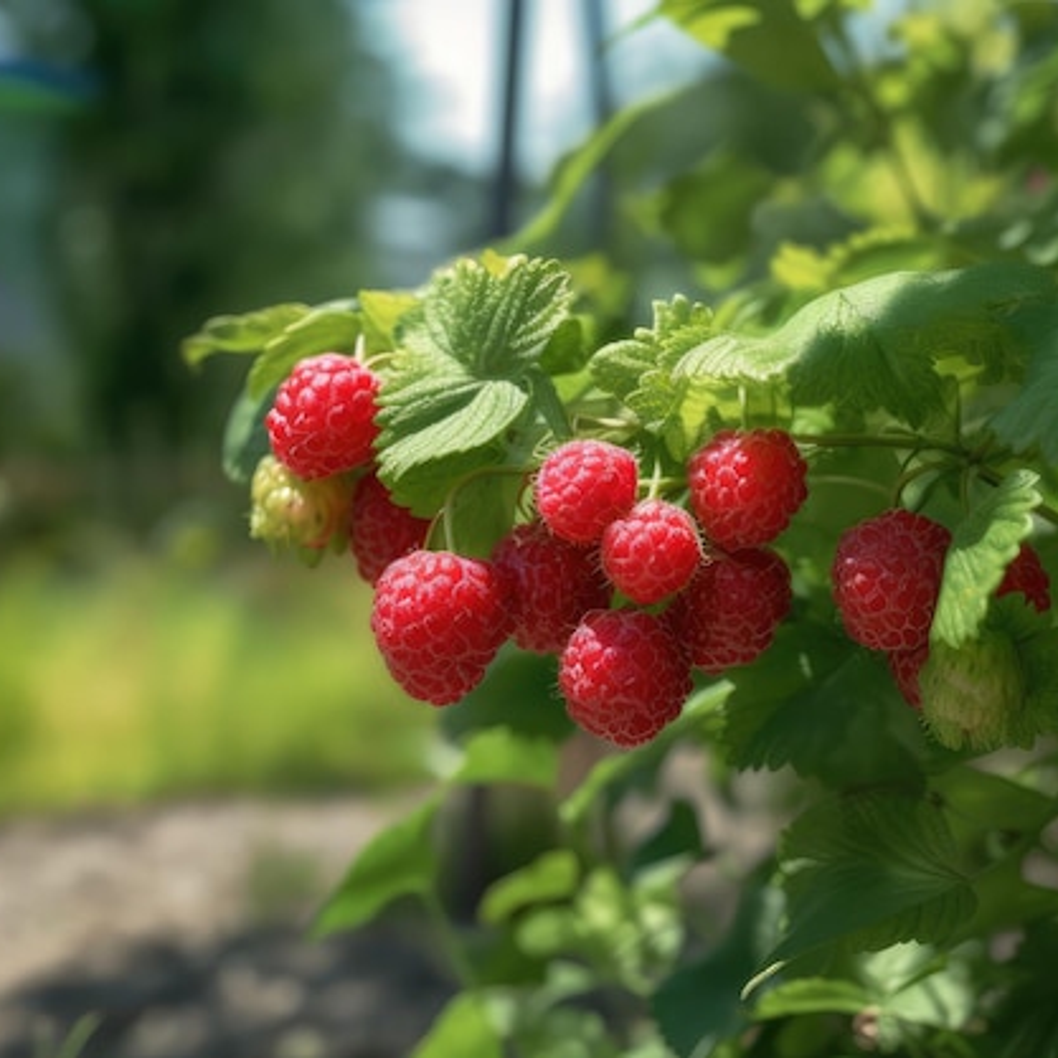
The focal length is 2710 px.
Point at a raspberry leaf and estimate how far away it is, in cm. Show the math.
Location: (879, 338)
Edge pixels: (681, 374), (1046, 290)
Size in the image = sqrt((1046 - 681)^2 + (374 - 290)^2) = 375 px
Actual size ≈ 5.6 cm
Depth = focal length * actual size / size in the image = 2710 * 5.6 / 375 = 40.5 cm
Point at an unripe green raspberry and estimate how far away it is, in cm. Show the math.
Location: (975, 693)
Edge pixels: (962, 747), (988, 630)
Size in the image = sqrt((988 - 962)^2 + (747 - 630)^2) = 120 px
Actual size ≈ 1.7 cm
Depth = focal length * actual size / size in the image = 2710 * 1.7 / 120 = 38.4 cm
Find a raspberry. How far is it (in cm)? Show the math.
Location: (440, 622)
Edge pixels: (437, 551), (440, 704)
Size in the image = sqrt((440 - 437)^2 + (704 - 551)^2) = 153 px
Actual size ≈ 2.3 cm
Depth = focal length * actual size / size in the image = 2710 * 2.3 / 153 = 40.7 cm
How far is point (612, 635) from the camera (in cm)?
40.9
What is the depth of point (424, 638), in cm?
41.2
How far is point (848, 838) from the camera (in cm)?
45.4
